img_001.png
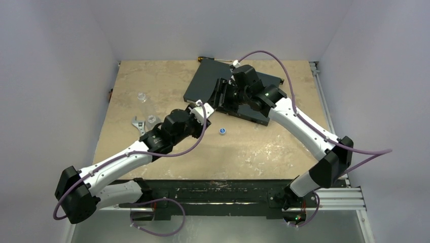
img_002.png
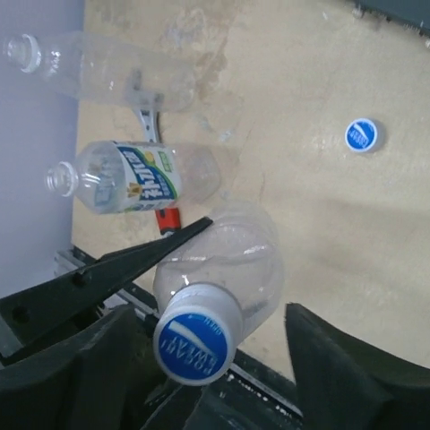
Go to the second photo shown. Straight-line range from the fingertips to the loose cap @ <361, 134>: 25.7 centimetres.
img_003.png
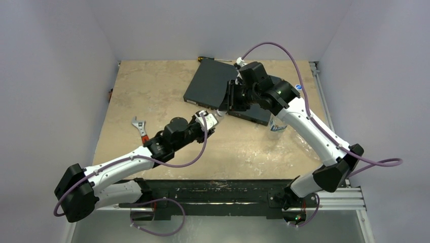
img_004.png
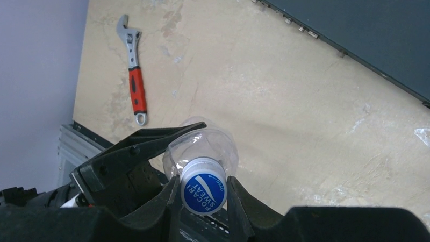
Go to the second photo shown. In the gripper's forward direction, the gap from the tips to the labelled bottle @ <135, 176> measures 22.0 centimetres.
